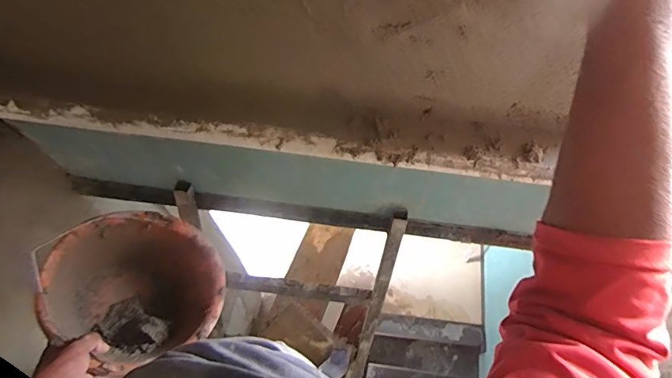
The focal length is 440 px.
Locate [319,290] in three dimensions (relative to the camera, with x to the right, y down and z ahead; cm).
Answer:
(-4.7, 29.4, 128.2)

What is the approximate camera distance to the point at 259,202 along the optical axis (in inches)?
44.03

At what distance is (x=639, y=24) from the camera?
245 mm

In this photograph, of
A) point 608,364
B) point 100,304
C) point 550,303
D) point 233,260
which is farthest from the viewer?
point 233,260

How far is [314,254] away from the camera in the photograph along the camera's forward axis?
1.637 m

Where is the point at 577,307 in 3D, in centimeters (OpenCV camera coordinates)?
(16.4, 8.1, 29.4)

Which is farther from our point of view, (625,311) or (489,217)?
(489,217)

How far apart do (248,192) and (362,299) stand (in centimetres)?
45.9

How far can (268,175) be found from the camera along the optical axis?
3.390 ft

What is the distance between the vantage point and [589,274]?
0.956ft

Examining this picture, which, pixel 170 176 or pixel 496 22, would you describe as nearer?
pixel 496 22

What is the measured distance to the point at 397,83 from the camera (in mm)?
589

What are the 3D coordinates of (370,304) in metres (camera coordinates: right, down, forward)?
(0.100, 0.332, 1.269)

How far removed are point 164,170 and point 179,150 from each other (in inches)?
3.66

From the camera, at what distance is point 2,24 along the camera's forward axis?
655 millimetres

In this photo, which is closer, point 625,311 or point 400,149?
point 625,311

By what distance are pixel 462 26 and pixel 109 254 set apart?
705 millimetres

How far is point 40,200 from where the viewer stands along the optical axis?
1.120 meters

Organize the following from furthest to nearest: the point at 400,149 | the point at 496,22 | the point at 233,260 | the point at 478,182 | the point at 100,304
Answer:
the point at 233,260 > the point at 478,182 > the point at 100,304 > the point at 400,149 > the point at 496,22

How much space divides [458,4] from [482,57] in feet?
0.293

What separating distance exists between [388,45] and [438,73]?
0.256 ft

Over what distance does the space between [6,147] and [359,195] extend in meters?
0.727
